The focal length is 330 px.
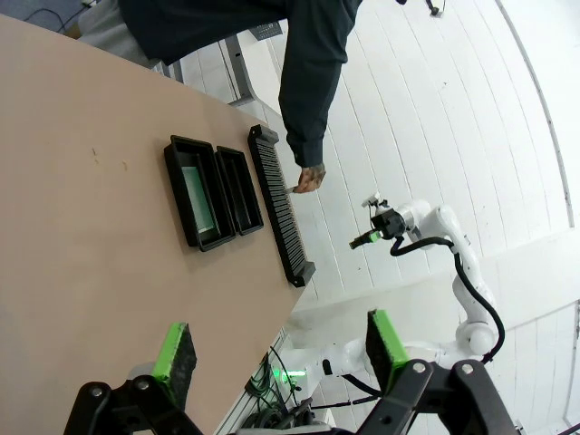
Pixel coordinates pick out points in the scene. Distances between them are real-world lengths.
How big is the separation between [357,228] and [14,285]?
1943 mm

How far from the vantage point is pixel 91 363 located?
0.873 feet

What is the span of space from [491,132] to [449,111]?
0.316 meters

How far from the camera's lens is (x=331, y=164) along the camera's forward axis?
6.739ft

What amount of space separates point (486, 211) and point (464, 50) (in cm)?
107.2

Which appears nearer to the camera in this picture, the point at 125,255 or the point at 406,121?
the point at 125,255

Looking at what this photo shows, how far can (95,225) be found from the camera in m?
0.326

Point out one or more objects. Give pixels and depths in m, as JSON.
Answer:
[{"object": "table", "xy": [82, 227], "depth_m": 0.307}]

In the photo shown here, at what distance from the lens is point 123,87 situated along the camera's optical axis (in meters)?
0.419

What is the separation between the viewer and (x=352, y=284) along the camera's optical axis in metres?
2.070

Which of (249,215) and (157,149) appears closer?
(157,149)

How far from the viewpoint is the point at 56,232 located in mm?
271

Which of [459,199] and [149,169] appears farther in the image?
[459,199]

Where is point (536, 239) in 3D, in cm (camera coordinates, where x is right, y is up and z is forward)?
(161.1, -11.5, 171.1)

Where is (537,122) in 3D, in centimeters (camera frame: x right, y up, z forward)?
(163.1, 65.1, 163.9)

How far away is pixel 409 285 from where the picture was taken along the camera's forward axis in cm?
195.5

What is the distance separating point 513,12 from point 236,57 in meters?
2.031

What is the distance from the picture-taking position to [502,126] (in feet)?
5.692
